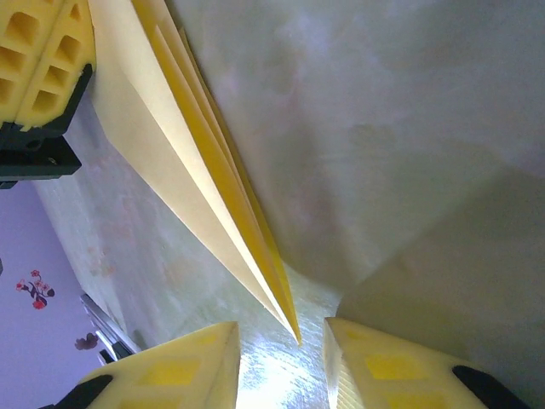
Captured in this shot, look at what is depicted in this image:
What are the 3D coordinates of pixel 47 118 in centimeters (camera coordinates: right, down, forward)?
(-9.6, -3.6, 13.8)

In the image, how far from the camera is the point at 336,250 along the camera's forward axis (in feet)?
0.263

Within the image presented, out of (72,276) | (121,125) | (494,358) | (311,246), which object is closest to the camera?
(494,358)

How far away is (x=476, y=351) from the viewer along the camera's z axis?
2.46 inches

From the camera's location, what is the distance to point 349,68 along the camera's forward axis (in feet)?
0.197

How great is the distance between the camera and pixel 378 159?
0.206 ft

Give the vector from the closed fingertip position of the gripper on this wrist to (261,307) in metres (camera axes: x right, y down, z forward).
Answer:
(-0.007, 0.000, 0.026)

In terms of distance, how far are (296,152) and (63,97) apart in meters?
0.117

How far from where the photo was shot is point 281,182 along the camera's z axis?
0.086 metres

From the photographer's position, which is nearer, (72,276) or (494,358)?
(494,358)

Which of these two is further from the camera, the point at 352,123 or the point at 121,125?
the point at 121,125

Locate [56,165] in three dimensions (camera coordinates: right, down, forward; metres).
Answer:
(-0.108, -0.020, 0.163)

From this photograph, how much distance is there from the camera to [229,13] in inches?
3.02

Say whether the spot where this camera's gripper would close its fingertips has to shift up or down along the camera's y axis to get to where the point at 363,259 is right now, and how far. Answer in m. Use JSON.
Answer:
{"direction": "up", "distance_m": 0.024}

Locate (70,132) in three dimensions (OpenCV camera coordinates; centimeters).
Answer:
(-14.0, -5.0, 22.4)

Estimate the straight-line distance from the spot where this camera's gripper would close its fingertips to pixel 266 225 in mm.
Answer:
31

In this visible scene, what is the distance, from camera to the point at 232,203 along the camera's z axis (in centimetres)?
9.5

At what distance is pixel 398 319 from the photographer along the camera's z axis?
7.4 centimetres

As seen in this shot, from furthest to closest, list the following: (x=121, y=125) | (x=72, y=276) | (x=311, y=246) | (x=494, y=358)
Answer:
(x=72, y=276) > (x=121, y=125) > (x=311, y=246) > (x=494, y=358)

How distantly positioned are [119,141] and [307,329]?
12.0 centimetres

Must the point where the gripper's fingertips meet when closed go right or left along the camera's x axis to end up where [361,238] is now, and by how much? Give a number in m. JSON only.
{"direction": "right", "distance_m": 0.017}

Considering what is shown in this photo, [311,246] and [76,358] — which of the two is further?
[76,358]

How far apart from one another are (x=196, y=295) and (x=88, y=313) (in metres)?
0.586

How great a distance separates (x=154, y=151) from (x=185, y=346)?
0.266ft

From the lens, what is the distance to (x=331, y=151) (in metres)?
0.070

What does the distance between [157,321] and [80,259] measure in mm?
247

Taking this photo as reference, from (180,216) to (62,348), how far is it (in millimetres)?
646
